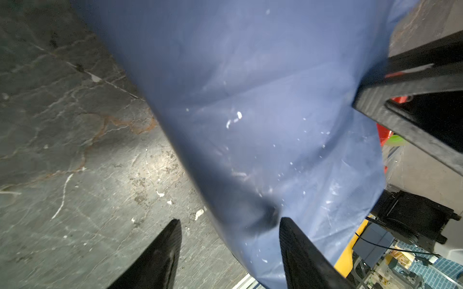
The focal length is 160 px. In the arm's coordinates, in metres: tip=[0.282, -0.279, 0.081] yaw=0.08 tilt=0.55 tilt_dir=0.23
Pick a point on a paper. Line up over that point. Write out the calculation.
Paper: pixel (263, 112)
Spot straight below the gripper: (192, 172)
Offset right in the picture ≈ 0.006 m
Offset up in the picture ≈ 0.068 m
Picture right, in the arm's axes = (cos(yaw), sin(yaw)) = (cos(0.08), sin(0.08)) = (0.997, 0.080)
Picture up, in the arm's axes = (-sin(yaw), cos(yaw)) = (-0.080, 0.997)
Move = offset right × picture right + offset up × picture up = 0.006 × (0.997, 0.080) + 0.068 × (-0.080, 0.997) = (0.001, 0.068) m
New position = tip + move = (0.282, -0.279) + (0.001, 0.068) = (0.283, -0.211) m
Distance to move = √(0.001² + 0.068²) = 0.068 m
Already lined up (within 0.02 m)? 0.068 ≥ 0.02, so no
